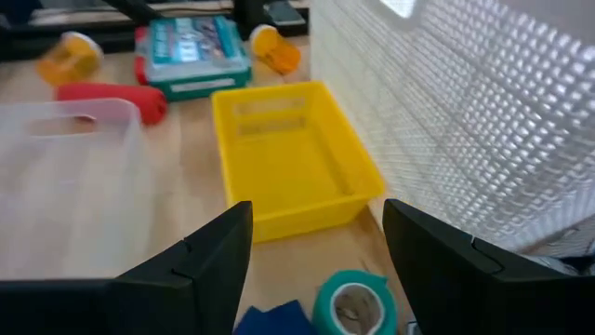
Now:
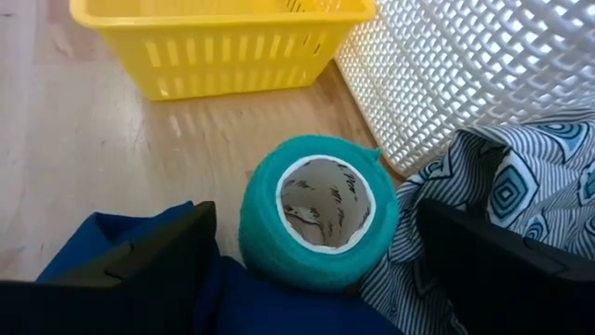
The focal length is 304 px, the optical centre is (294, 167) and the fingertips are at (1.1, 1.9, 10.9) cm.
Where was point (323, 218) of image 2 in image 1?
[360, 317]
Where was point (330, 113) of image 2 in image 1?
[366, 240]
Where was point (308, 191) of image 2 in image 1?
[349, 300]
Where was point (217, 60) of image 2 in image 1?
[297, 222]
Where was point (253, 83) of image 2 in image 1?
[315, 226]
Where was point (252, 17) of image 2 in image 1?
[320, 204]
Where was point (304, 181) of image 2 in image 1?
[346, 295]
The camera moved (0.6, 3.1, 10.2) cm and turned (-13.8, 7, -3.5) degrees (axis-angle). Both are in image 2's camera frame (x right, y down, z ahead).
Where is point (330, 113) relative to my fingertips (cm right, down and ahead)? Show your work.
Match in image 1: (366, 240)
Lens distortion: small
With the camera's turn undone = (366, 240) rotated by (13.8, -7, 3.5) degrees = (324, 168)
Disparity in y = 168 − 113 = 55 px
Pixels from centre = 168 − 167 = 1 px
Depth = (focal length × move down − pixels from centre × move ahead) ÷ disparity = (304 × 3.1 − 1 × 10.2) ÷ 55 = (942.4 − 10.2) ÷ 55 = 932.2 ÷ 55 = 16.9 cm
Right of the camera = (x − centre x) × depth ÷ focal length = (330 − 294) × 16.9 ÷ 304 = 2.0 cm
Down from the camera = (y − centre y) × depth ÷ focal length = (113 − 167) × 16.9 ÷ 304 = -3.0 cm
From the fingertips = (right, down, depth) − fingertips = (2.0, -3.0, 16.9) − (1.1, 1.9, 10.9) = (0.9, -4.9, 6.0) cm
Between the fingers? no
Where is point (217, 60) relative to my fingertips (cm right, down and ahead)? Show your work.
Match in image 1: (297, 222)
Lens distortion: small
With the camera's turn undone = (297, 222) rotated by (13.8, -7, 3.5) degrees = (259, 147)
Disparity in y = 147 − 60 = 87 px
Pixels from centre = 147 − 167 = -20 px
Depth = (focal length × move down − pixels from centre × move ahead) ÷ disparity = (304 × 3.1 − (-20) × 10.2) ÷ 87 = (942.4 − (-204)) ÷ 87 = 1146.4 ÷ 87 = 13.2 cm
Right of the camera = (x − centre x) × depth ÷ focal length = (217 − 294) × 13.2 ÷ 304 = -3.3 cm
Down from the camera = (y − centre y) × depth ÷ focal length = (60 − 167) × 13.2 ÷ 304 = -4.6 cm
From the fingertips = (right, down, depth) − fingertips = (-3.3, -4.6, 13.2) − (1.1, 1.9, 10.9) = (-4.4, -6.5, 2.3) cm
Between the fingers? no
